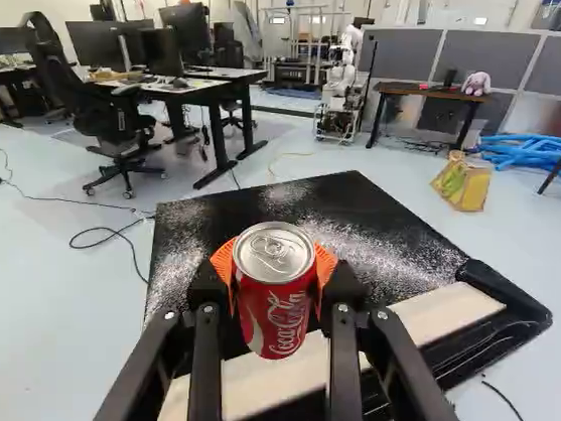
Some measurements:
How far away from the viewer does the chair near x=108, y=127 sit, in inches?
about 65.0 inches
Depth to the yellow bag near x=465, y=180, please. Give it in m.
about 1.837 metres
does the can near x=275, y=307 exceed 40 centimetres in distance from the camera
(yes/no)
no
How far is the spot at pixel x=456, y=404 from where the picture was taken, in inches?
about 34.6 inches
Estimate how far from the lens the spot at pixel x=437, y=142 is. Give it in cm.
about 301.4 centimetres
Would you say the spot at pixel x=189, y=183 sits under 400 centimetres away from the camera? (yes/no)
yes
